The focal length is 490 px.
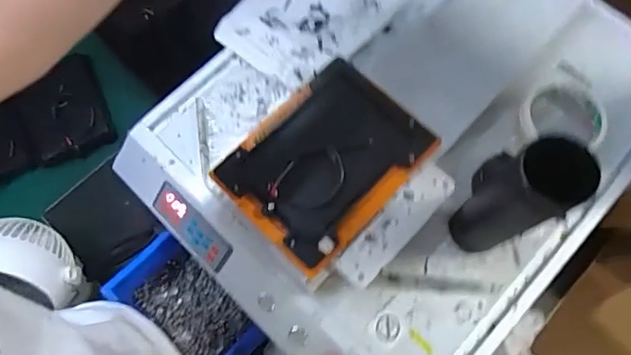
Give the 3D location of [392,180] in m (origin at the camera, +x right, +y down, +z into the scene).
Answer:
(0.078, 0.003, 0.489)

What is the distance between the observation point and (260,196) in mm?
496

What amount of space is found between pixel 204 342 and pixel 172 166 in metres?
0.24

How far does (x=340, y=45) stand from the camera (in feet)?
2.00

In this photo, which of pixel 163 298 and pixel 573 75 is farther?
pixel 163 298

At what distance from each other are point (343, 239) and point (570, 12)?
1.342 feet

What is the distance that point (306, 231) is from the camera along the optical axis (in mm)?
480

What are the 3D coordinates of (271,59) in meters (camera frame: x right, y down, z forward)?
(-0.055, -0.149, 0.611)

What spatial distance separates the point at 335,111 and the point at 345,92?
0.03 meters

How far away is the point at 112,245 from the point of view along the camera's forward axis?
0.71 metres

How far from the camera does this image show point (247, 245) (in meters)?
0.54

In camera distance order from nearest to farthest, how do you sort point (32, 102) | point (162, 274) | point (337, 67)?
1. point (337, 67)
2. point (162, 274)
3. point (32, 102)

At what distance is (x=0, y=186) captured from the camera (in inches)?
29.82

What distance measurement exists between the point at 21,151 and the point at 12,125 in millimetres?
45

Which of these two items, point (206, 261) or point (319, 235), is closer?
point (319, 235)

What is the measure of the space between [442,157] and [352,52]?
0.605 ft

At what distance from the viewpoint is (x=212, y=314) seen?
0.66m

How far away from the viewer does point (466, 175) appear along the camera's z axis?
1.759 feet

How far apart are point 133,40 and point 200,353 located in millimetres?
475

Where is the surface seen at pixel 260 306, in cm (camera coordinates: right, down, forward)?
(-6.0, 14.2, 54.2)

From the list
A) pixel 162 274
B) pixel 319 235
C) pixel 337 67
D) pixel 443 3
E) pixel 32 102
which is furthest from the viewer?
pixel 32 102

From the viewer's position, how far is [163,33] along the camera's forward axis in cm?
73.0

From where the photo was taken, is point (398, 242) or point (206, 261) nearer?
point (398, 242)
